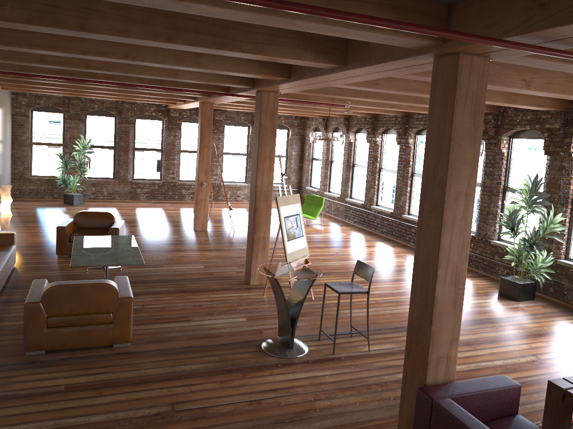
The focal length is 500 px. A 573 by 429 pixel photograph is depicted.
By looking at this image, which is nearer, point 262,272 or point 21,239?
point 262,272

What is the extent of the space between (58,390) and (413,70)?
4.32 metres

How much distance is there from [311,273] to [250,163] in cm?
1217

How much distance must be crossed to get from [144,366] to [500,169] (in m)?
7.40

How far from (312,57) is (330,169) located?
1162 cm

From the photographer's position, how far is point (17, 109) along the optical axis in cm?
1449

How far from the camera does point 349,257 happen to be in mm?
10350

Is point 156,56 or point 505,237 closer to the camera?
point 156,56

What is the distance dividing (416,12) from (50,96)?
45.8ft

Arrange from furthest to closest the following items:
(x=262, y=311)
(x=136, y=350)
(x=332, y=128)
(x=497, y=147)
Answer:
(x=332, y=128) → (x=497, y=147) → (x=262, y=311) → (x=136, y=350)

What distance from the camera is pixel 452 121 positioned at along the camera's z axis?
3.60m

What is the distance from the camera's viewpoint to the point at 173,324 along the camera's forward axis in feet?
20.2

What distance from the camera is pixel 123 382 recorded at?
4657 millimetres

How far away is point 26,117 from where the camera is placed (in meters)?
14.6

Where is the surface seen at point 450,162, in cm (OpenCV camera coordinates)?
(120, -22, 363)

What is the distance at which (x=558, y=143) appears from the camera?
26.8 feet

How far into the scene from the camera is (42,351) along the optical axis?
5.11 meters

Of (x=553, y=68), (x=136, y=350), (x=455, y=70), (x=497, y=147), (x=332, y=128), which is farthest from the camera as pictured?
(x=332, y=128)

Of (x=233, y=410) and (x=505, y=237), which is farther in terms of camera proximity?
(x=505, y=237)

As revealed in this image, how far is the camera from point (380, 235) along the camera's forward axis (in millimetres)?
13060

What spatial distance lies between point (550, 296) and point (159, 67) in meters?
7.25

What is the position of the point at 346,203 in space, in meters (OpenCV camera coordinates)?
(1.79, 0.34, 14.92)

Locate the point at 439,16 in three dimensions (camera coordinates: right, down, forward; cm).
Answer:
(106, -122, 344)
